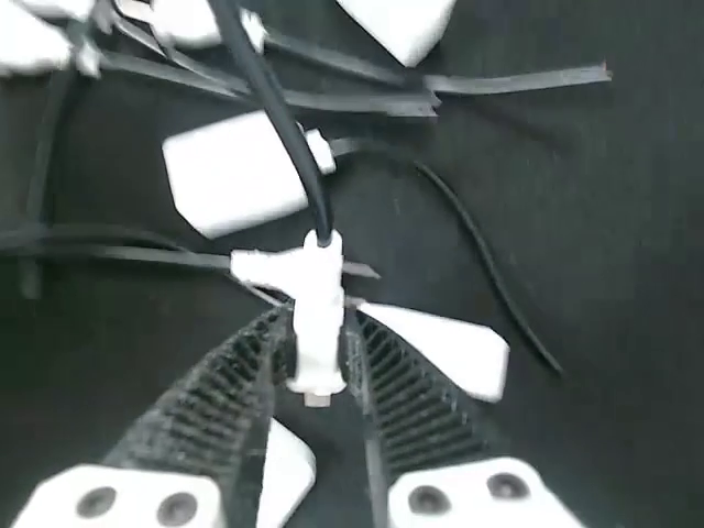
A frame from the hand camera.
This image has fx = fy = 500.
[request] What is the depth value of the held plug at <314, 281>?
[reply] Roughly 11.5cm
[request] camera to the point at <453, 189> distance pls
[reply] Roughly 19.8cm
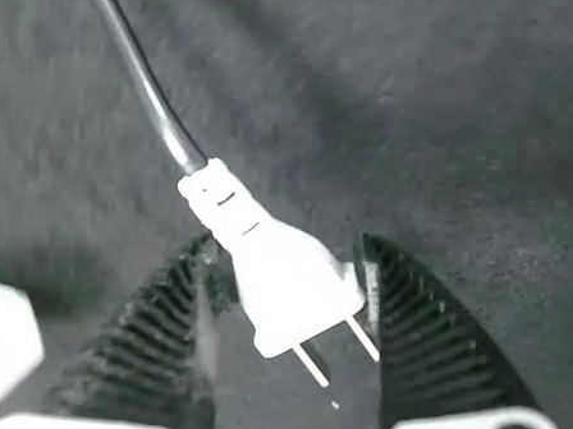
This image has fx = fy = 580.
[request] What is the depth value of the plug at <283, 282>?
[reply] Roughly 11.5cm
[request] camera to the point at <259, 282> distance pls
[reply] Roughly 11.6cm
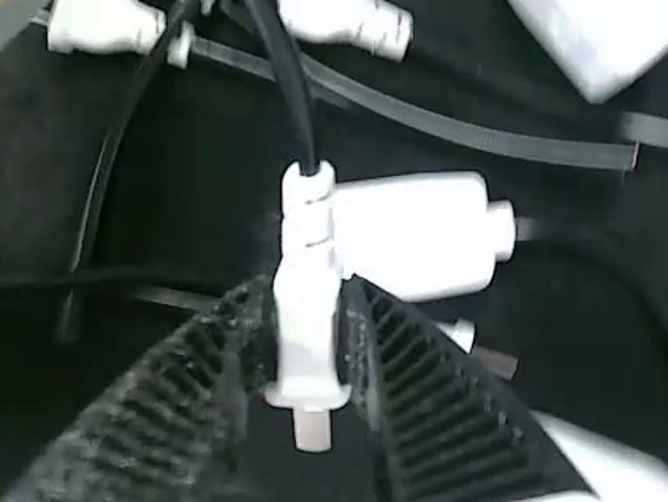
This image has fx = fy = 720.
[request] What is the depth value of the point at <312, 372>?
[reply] Roughly 13.1cm
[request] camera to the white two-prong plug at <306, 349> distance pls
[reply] Roughly 13.0cm
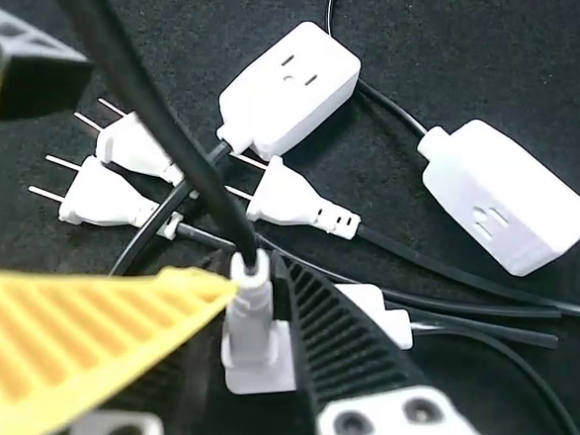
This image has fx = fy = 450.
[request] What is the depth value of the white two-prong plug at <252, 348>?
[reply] Roughly 11.7cm
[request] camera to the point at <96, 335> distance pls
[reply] Roughly 5.8cm
